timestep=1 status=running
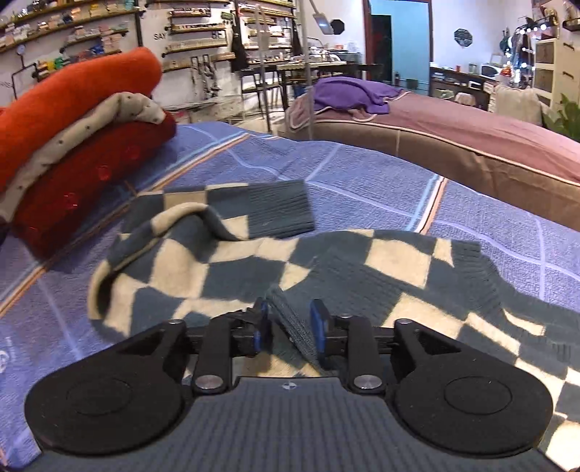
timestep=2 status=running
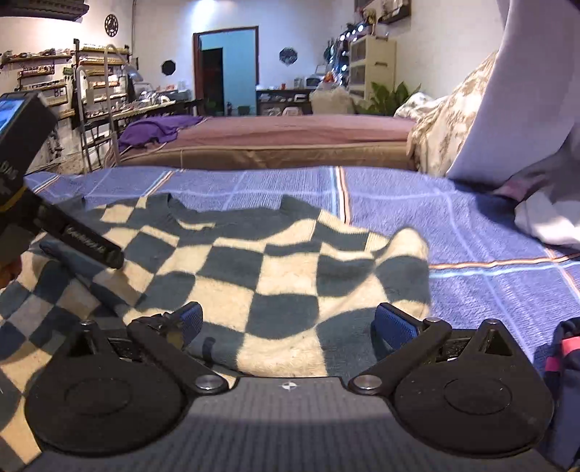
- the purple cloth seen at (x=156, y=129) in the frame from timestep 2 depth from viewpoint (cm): 83.1
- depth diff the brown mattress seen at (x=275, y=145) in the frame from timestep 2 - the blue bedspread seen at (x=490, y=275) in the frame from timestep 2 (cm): 59.7
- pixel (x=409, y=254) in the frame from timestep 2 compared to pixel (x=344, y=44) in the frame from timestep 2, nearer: pixel (x=409, y=254) in the frame from timestep 2
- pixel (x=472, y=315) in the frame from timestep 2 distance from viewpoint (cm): 19.6
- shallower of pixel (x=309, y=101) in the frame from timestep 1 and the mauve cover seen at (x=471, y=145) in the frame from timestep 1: mauve cover seen at (x=471, y=145) in the frame from timestep 1
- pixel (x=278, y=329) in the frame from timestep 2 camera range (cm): 17.8
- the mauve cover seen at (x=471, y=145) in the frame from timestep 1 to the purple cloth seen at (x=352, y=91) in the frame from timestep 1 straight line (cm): 38.9
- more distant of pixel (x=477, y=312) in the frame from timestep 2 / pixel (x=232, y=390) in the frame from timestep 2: pixel (x=477, y=312) in the frame from timestep 2
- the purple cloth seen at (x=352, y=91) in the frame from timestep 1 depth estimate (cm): 72.8
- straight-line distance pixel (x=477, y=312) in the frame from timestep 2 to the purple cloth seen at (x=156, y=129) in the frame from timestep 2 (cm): 102.4
